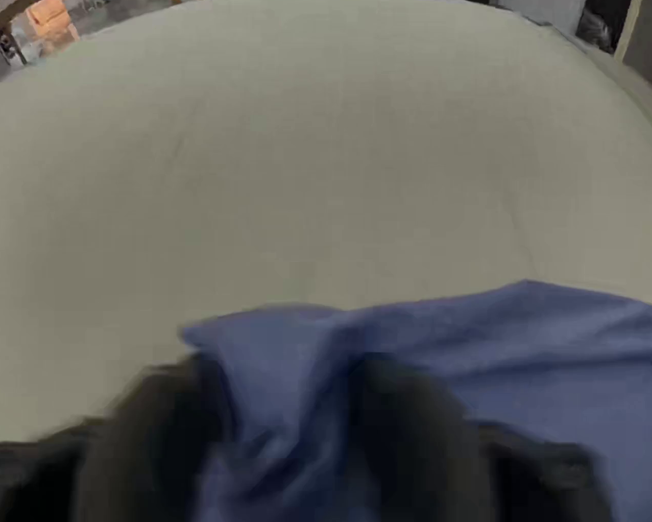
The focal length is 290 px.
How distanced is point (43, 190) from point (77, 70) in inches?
10.87

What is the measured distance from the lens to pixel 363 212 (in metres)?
0.15

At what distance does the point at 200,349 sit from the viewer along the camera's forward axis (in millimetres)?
110

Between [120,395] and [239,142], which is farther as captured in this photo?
[239,142]

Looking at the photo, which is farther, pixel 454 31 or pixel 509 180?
pixel 454 31

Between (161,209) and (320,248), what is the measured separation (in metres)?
0.10

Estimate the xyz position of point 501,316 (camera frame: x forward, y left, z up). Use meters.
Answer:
(0.121, -0.083, -0.027)

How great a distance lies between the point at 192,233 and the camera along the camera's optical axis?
0.14 metres

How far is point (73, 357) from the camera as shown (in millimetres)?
107

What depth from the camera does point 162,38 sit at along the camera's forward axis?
27.0 cm

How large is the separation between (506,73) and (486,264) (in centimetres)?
26.2

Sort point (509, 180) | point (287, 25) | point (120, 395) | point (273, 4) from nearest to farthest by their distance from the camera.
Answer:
point (120, 395), point (509, 180), point (287, 25), point (273, 4)

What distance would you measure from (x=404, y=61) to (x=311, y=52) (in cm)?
9.2

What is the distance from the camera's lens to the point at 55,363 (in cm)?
10.3

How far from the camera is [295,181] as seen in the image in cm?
16.0

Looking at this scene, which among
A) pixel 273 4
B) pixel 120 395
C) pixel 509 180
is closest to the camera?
pixel 120 395

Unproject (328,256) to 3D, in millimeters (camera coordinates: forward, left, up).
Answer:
(142, -1, 2)

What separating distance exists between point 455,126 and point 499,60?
19.7 centimetres

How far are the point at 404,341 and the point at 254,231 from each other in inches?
3.53

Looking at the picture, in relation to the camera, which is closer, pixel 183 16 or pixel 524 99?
pixel 524 99

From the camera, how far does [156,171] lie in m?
0.16

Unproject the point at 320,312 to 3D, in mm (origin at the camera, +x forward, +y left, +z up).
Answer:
(122, 2, -22)

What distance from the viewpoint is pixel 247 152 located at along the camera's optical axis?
17.0 centimetres
